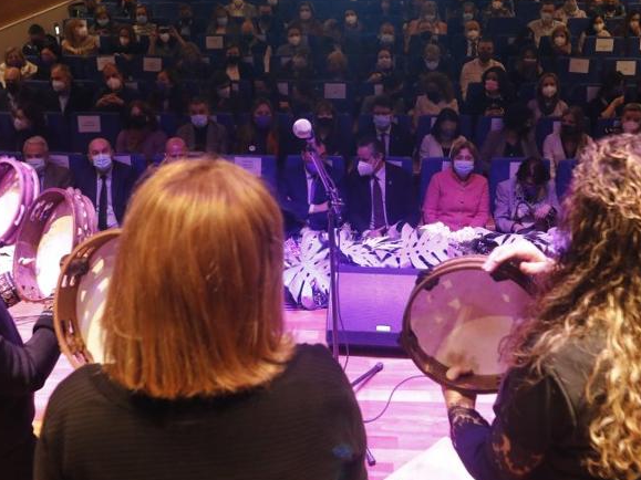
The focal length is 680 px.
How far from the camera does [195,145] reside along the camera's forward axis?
5.65 m

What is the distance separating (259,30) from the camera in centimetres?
887

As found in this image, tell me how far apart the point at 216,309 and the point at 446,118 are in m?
4.57

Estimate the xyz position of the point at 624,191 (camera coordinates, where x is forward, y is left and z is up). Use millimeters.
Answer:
(1147, -528, 85)

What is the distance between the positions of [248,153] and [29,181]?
2926mm

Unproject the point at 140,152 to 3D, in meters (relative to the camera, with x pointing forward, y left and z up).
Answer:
(5.59, 1.46, 0.73)

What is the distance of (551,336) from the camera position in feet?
4.01

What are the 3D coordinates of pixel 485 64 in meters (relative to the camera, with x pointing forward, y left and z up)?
(6.97, -1.75, 1.86)

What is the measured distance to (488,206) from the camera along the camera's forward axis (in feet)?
15.7

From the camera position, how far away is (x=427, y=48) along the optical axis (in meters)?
6.88

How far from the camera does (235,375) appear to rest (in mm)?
1051

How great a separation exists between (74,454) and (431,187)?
3963mm

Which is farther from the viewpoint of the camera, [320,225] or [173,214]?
[320,225]

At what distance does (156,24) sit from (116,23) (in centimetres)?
93

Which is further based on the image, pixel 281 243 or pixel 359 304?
pixel 359 304

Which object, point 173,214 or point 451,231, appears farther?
point 451,231

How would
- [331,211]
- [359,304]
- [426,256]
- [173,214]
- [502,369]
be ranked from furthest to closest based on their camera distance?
[426,256], [359,304], [331,211], [502,369], [173,214]

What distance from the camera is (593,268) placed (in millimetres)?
1213

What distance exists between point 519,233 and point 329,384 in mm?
3706

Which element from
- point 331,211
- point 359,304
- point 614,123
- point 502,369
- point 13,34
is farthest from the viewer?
point 13,34

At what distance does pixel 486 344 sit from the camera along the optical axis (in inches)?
75.5

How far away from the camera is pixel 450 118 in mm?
5307

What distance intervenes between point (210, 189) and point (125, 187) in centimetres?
410
